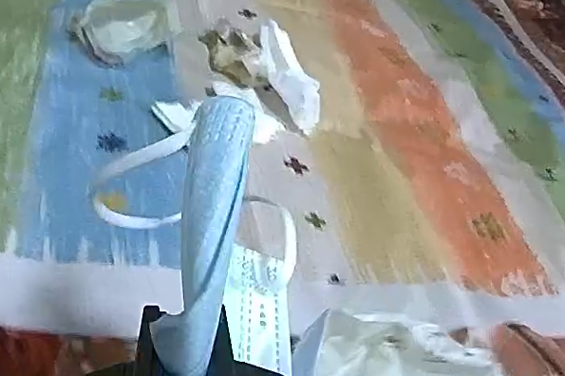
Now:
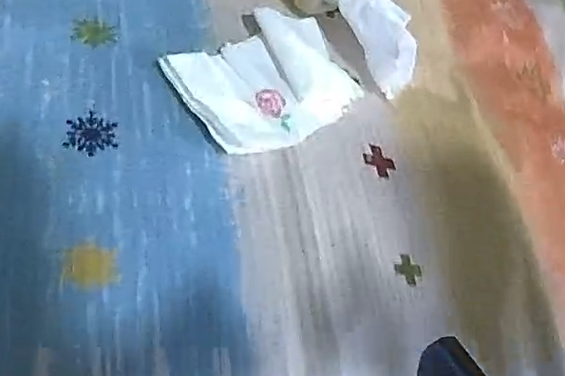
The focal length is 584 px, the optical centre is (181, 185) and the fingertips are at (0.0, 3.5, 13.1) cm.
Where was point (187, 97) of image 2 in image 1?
[170, 127]
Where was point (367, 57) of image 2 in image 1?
[290, 110]
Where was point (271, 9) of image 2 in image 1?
[223, 83]
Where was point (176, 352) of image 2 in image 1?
[162, 244]
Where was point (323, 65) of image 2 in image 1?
[258, 114]
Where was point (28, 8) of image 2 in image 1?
[72, 80]
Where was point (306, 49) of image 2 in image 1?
[246, 105]
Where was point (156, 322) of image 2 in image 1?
[150, 230]
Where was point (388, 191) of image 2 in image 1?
[302, 181]
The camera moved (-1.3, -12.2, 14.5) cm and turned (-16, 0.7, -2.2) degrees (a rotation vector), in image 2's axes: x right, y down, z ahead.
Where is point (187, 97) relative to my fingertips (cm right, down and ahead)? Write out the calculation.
Match in image 1: (170, 127)
Lens distortion: small
Without the rotation = (170, 127) rotated by (16, -0.7, 2.2) degrees = (167, -48)
Parallax in y = -48 - 97 = -145 px
Pixels from centre = -48 - 185 = -233 px
Depth = (focal length · move down - pixels from centre · move ahead) / parallax = (584 · (-12.2) - (-233) · 14.5) / (-145) = (-7124.8 - (-3378.5)) / (-145) = -3746.3 / (-145) = 25.8 cm
Right of the camera = (x - centre x) · depth / focal length = (187 - 181) · 25.8 / 584 = 0.3 cm
Down from the camera = (y - centre y) · depth / focal length = (97 - 185) · 25.8 / 584 = -3.9 cm
From the fingertips = (right, down, depth) - fingertips = (0.3, -3.9, 25.8) - (0.0, 3.5, 13.1) = (0.3, -7.4, 12.7) cm
Between the fingers? no
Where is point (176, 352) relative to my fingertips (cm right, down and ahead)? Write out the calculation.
Match in image 1: (162, 244)
Lens distortion: small
Without the rotation = (162, 244) rotated by (16, -0.7, 2.2) degrees = (155, 79)
Parallax in y = 79 - 352 = -273 px
Pixels from centre = 79 - 185 = -106 px
Depth = (focal length · move down - pixels from centre · move ahead) / parallax = (584 · (-12.2) - (-106) · 14.5) / (-273) = (-7124.8 - (-1537)) / (-273) = -5587.8 / (-273) = 20.5 cm
Right of the camera ≈ -0.2 cm
Down from the camera ≈ 6.0 cm
From the fingertips = (right, down, depth) - fingertips = (-0.2, 6.0, 20.5) - (0.0, 3.5, 13.1) = (-0.2, 2.5, 7.4) cm
Between the fingers? no
